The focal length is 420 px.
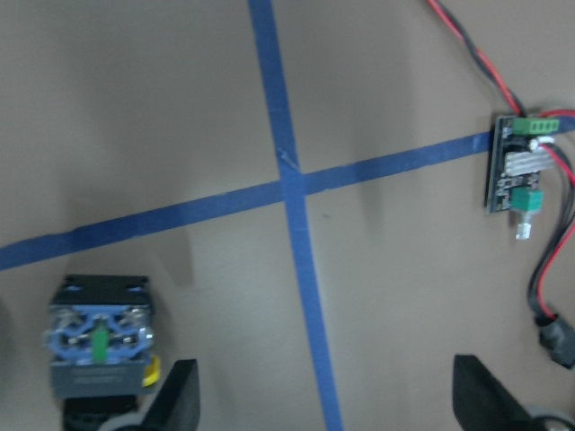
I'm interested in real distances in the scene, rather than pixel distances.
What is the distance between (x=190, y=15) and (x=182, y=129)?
0.044 metres

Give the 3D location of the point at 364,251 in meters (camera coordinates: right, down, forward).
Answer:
(0.037, 0.018, 0.210)

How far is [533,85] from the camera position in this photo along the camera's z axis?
0.701ft

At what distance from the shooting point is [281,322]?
0.676 ft

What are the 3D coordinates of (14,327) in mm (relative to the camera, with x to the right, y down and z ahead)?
(-113, 45, 171)

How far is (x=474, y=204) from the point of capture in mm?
222

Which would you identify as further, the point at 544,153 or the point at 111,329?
the point at 544,153

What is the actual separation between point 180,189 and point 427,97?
12.3 centimetres

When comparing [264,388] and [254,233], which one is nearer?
[254,233]

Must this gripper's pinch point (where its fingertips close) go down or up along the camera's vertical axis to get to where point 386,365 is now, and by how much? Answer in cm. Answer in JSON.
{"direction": "down", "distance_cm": 2.6}

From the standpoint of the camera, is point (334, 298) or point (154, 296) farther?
point (334, 298)

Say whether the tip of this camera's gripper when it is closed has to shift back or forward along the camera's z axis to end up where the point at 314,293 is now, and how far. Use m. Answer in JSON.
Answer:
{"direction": "forward", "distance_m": 0.047}

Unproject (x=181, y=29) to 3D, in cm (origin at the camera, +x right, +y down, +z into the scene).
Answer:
(-4.2, -7.3, 16.1)

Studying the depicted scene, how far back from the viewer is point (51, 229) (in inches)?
6.53

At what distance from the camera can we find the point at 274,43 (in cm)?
17.3

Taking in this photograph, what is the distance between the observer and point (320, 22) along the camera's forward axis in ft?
0.577

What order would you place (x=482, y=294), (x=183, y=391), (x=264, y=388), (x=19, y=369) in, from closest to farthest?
1. (x=183, y=391)
2. (x=19, y=369)
3. (x=264, y=388)
4. (x=482, y=294)

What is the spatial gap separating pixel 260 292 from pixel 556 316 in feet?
0.615

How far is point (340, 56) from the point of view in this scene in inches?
7.17

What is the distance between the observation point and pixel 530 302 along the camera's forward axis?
0.825ft

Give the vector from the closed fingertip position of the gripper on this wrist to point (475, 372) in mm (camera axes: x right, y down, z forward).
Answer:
(45, -9, -31)

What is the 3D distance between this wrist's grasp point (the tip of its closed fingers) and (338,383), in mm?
75

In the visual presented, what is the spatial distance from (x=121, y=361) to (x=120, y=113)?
95 mm

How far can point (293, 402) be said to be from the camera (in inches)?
8.68

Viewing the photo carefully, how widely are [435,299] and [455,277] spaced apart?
0.054 feet

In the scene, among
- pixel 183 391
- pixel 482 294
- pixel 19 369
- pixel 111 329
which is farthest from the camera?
pixel 482 294

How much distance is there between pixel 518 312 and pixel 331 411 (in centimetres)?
12.7
